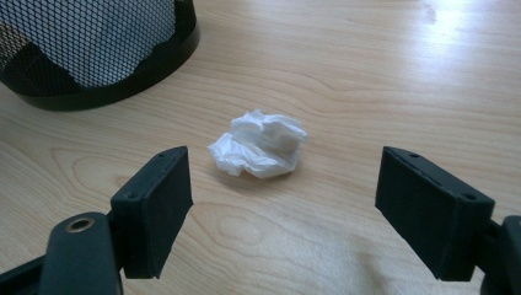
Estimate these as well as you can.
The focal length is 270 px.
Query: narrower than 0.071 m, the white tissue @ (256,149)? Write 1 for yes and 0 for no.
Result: 1
